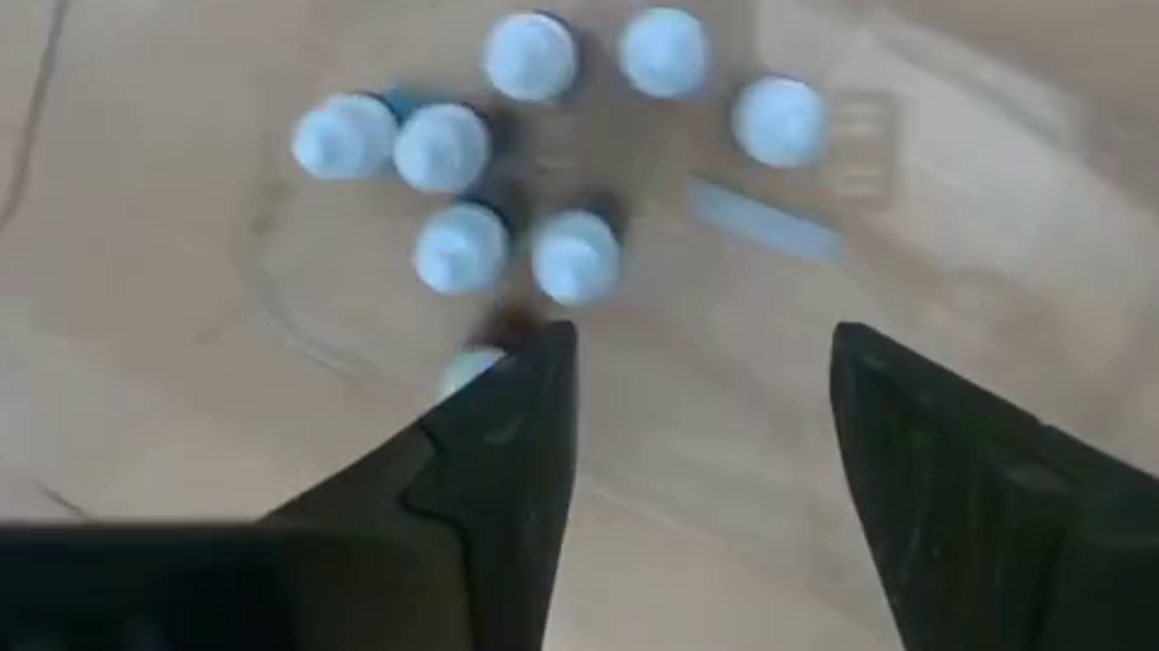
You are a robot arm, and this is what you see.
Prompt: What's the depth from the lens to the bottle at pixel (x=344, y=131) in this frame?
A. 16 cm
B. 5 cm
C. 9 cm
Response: A.

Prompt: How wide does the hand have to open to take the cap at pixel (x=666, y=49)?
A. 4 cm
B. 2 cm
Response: B.

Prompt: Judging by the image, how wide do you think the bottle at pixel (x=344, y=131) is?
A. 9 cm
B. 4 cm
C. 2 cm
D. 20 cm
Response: C.

